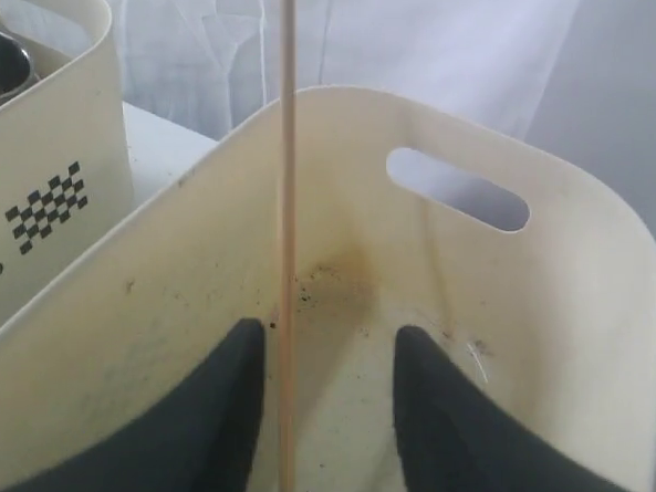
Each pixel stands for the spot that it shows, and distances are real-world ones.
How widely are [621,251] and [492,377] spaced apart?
134 mm

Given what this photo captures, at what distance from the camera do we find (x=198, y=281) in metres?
0.250

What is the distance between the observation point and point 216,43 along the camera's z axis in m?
0.448

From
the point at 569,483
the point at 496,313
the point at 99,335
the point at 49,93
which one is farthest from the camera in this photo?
the point at 496,313

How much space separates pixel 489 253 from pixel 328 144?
0.352ft

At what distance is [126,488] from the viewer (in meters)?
0.065

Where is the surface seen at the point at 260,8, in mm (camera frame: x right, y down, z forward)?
(-51, -181, 408)

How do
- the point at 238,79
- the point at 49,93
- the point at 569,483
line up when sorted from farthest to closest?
the point at 238,79 → the point at 49,93 → the point at 569,483

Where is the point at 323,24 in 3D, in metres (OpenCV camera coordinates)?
(-0.003, -0.162, 0.393)

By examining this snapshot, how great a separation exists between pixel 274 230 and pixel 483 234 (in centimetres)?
11.3

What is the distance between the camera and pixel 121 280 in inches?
7.91

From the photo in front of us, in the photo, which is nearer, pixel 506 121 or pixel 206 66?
pixel 506 121

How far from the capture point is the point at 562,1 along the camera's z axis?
31.1 cm

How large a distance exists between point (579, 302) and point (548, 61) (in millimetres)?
168

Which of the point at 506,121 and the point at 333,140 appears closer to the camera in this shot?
the point at 333,140

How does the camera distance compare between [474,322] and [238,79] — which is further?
[238,79]

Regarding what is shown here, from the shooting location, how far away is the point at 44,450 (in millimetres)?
197

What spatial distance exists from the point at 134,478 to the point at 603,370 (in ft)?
0.656

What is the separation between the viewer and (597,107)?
344mm

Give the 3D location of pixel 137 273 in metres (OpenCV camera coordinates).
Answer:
(-0.072, 0.010, 0.208)

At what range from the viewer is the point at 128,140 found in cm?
45.7

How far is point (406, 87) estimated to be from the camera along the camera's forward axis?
397 mm
